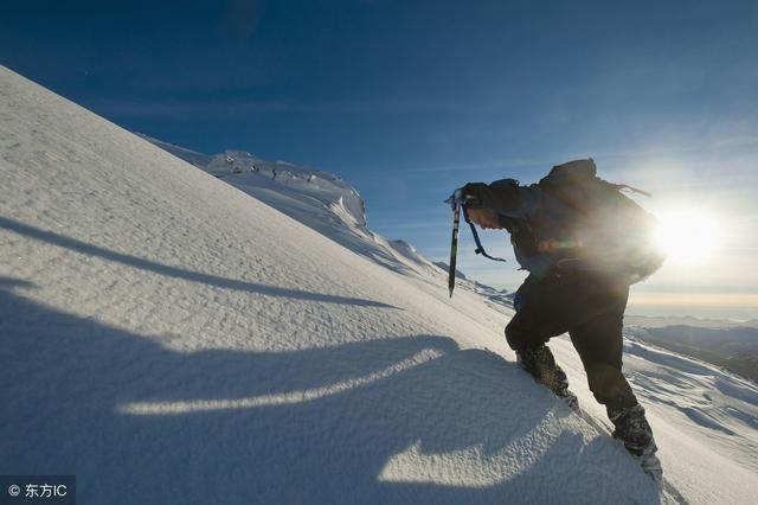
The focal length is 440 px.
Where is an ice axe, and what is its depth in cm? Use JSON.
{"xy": [457, 208], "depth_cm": 213.7}
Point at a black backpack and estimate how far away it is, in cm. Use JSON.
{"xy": [604, 221], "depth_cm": 174.5}
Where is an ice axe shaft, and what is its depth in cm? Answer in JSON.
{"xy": [454, 247], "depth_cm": 236.3}
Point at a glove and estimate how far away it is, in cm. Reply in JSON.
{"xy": [467, 196], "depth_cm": 196.3}
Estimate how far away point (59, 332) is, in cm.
102.2
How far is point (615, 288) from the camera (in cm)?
176.7
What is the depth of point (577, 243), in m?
1.762
